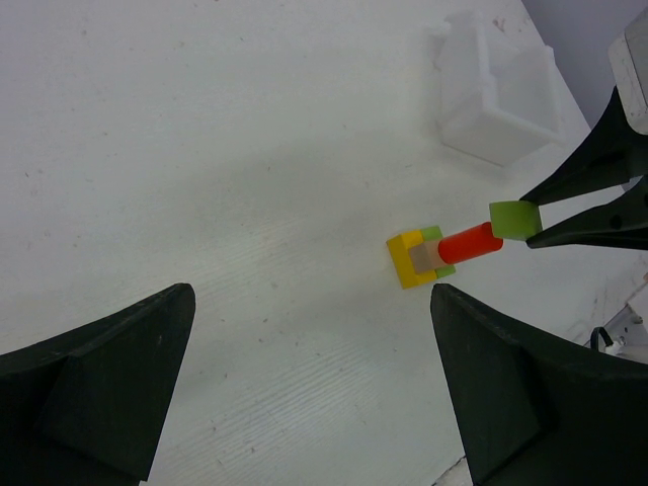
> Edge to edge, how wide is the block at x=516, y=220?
About 3.5 cm.
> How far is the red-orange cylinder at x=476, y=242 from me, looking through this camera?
About 31.0 cm.
